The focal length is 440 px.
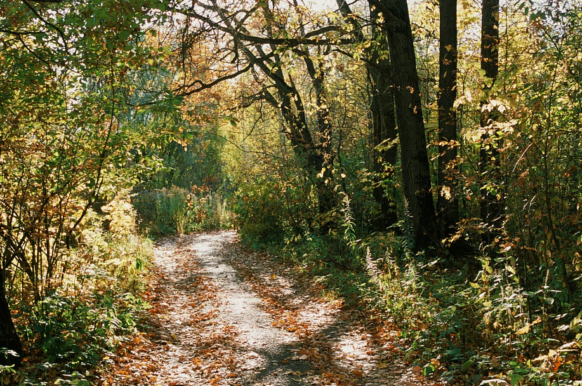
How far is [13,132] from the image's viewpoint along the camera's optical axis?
5703 mm

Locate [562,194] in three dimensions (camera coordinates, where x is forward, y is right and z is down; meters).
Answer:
(5.57, 3.44, 0.02)

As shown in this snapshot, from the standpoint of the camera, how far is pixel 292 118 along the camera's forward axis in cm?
1270

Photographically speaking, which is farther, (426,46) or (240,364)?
(426,46)

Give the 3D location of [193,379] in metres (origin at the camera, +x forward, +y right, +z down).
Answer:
(5.32, -1.18, 2.26)

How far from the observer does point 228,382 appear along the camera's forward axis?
5156mm

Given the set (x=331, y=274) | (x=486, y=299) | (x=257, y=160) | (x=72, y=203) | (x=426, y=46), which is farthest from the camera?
(x=257, y=160)

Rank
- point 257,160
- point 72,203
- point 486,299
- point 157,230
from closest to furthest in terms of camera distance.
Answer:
point 486,299 < point 72,203 < point 257,160 < point 157,230

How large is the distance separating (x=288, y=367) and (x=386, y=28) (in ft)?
20.9

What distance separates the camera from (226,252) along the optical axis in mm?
14375

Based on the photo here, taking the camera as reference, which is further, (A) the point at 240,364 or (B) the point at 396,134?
(B) the point at 396,134

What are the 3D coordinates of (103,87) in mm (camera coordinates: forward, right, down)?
(6723, -2864, -1617)

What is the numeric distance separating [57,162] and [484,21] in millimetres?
7961

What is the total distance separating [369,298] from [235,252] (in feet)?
24.5

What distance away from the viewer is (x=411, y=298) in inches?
250

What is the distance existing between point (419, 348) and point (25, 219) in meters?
5.33

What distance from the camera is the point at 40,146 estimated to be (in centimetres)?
589

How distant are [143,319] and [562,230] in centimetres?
622

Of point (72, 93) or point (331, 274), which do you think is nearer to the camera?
point (72, 93)

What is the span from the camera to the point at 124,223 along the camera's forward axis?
10023mm

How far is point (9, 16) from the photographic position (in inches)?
210

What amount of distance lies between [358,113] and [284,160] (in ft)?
8.19

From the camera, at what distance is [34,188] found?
589 cm
